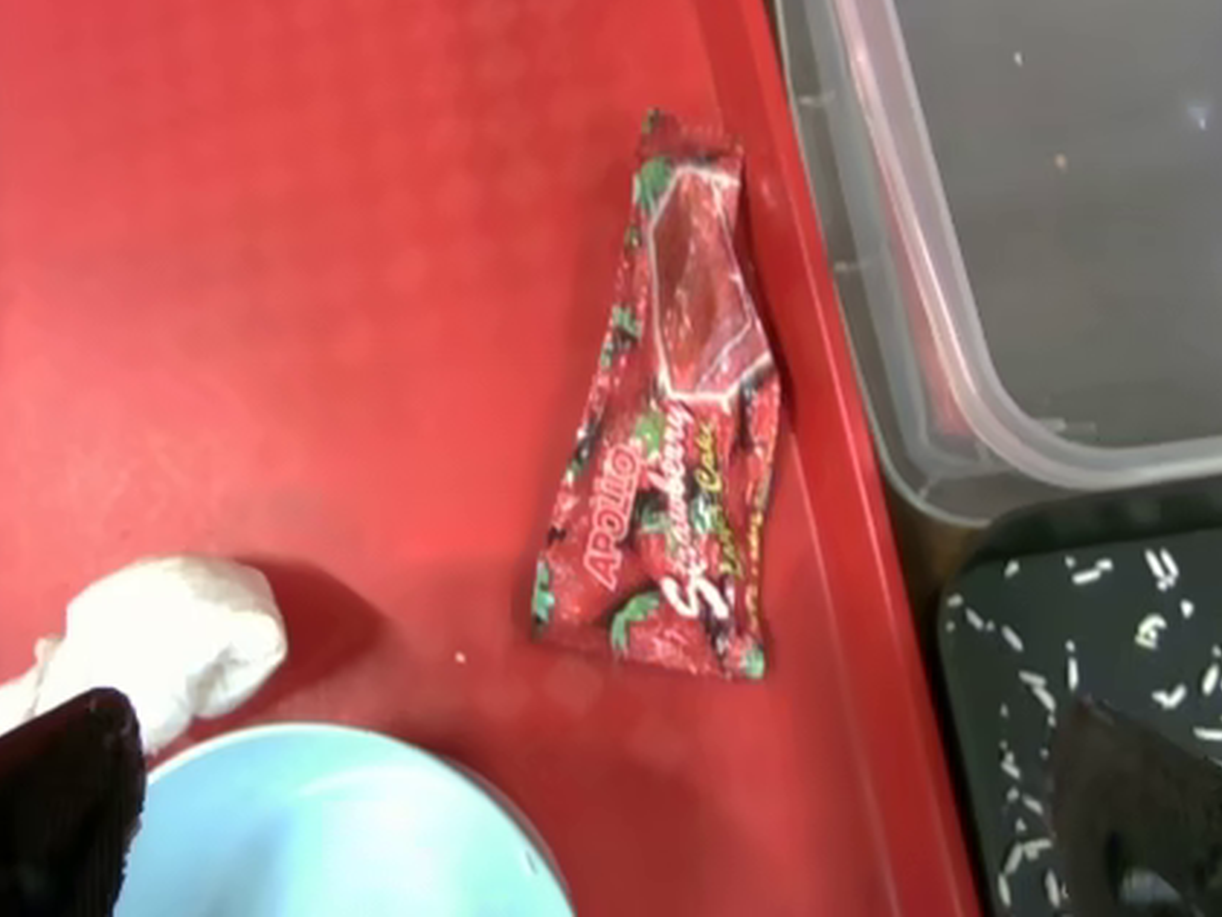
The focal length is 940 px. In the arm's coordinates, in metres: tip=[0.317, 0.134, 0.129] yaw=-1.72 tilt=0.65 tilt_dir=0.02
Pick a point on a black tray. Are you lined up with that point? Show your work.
Black tray: pixel (1182, 634)
Where the gripper would land, going straight down: (661, 658)
Offset right in the image ≈ 0.117 m
Offset up in the image ≈ 0.007 m
Image right, in the arm's axes = (cos(yaw), sin(yaw)) = (cos(-1.72), sin(-1.72)) = (-0.149, -0.989)
Image up, in the arm's axes = (-sin(yaw), cos(yaw)) = (0.989, -0.149)
Move = offset right * image right + offset up * image up = 0.117 * (-0.149, -0.989) + 0.007 * (0.989, -0.149) = (-0.011, -0.117) m
Goal = tip + move = (0.317, 0.134) + (-0.011, -0.117) = (0.306, 0.017) m
Distance to move = sqrt((-0.011)^2 + (-0.117)^2) = 0.118 m
Lined up (within 0.02 m)? 0.118 >= 0.02, so no
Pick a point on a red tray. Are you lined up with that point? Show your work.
Red tray: pixel (253, 163)
Where the gripper would land, going straight down: (661, 658)
Offset right in the image ≈ -0.115 m
Offset up in the image ≈ 0.133 m
Image right, in the arm's axes = (cos(yaw), sin(yaw)) = (cos(-1.72), sin(-1.72)) = (-0.149, -0.989)
Image up, in the arm's axes = (-sin(yaw), cos(yaw)) = (0.989, -0.149)
Move = offset right * image right + offset up * image up = -0.115 * (-0.149, -0.989) + 0.133 * (0.989, -0.149) = (0.149, 0.094) m
Goal = tip + move = (0.317, 0.134) + (0.149, 0.094) = (0.466, 0.228) m
Distance to move = sqrt(0.149^2 + 0.094^2) = 0.176 m
Lined up (within 0.02 m)? 0.176 >= 0.02, so no
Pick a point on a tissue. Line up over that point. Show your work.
Tissue: pixel (152, 642)
Where the gripper would land, going straight down: (661, 658)
Offset right in the image ≈ -0.112 m
Offset up in the image ≈ 0.002 m
Image right, in the arm's axes = (cos(yaw), sin(yaw)) = (cos(-1.72), sin(-1.72)) = (-0.149, -0.989)
Image up, in the arm's axes = (-sin(yaw), cos(yaw)) = (0.989, -0.149)
Move = offset right * image right + offset up * image up = -0.112 * (-0.149, -0.989) + 0.002 * (0.989, -0.149) = (0.019, 0.110) m
Goal = tip + move = (0.317, 0.134) + (0.019, 0.110) = (0.336, 0.244) m
Distance to move = sqrt(0.019^2 + 0.110^2) = 0.112 m
Lined up before the move (within 0.02 m)? 0.112 >= 0.02, so no
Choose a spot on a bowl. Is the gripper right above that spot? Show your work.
Bowl: pixel (355, 831)
Where the gripper would land, going straight down: (661, 658)
Offset right in the image ≈ -0.074 m
Offset up in the image ≈ -0.042 m
Image right, in the arm's axes = (cos(yaw), sin(yaw)) = (cos(-1.72), sin(-1.72)) = (-0.149, -0.989)
Image up, in the arm's axes = (-sin(yaw), cos(yaw)) = (0.989, -0.149)
Move = offset right * image right + offset up * image up = -0.074 * (-0.149, -0.989) + (-0.042) * (0.989, -0.149) = (-0.031, 0.079) m
Goal = tip + move = (0.317, 0.134) + (-0.031, 0.079) = (0.286, 0.213) m
Distance to move = sqrt((-0.031)^2 + 0.079^2) = 0.085 m
Lined up (within 0.02 m)? 0.085 >= 0.02, so no
